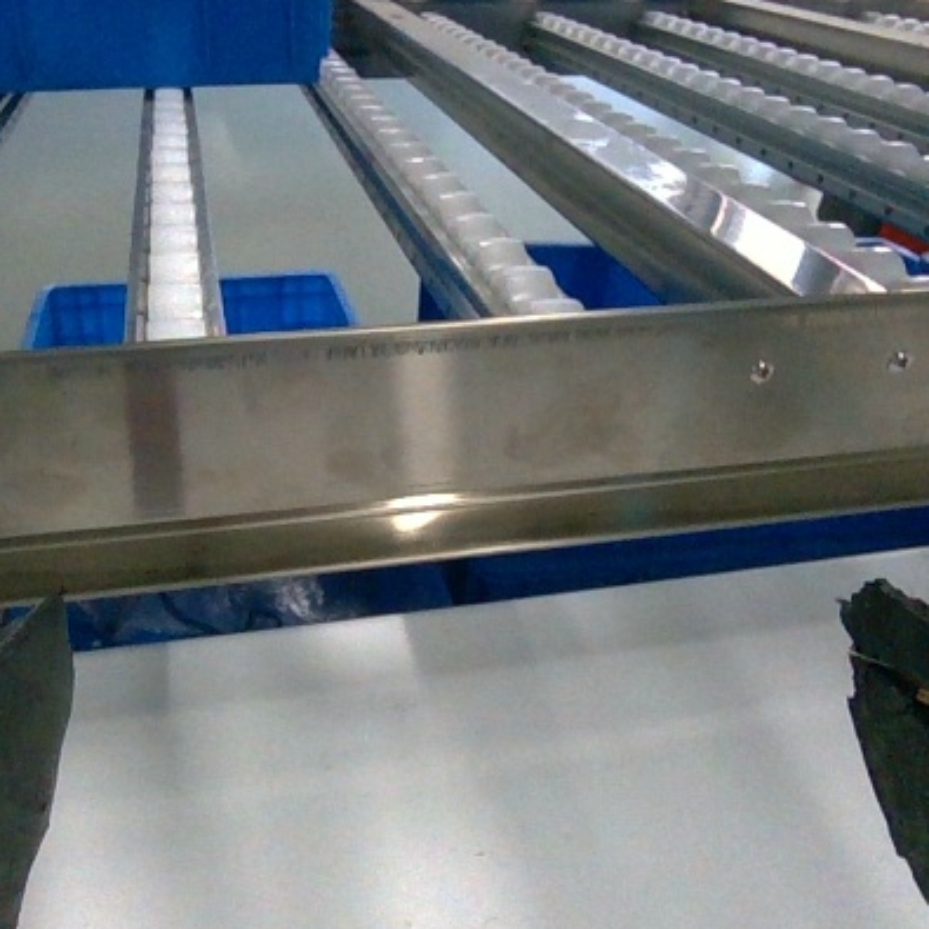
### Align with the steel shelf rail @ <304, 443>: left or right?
left

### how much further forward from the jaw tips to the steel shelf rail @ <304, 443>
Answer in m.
0.190 meters

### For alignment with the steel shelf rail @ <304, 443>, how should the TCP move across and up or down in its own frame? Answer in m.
left 0.028 meters and down 0.088 meters

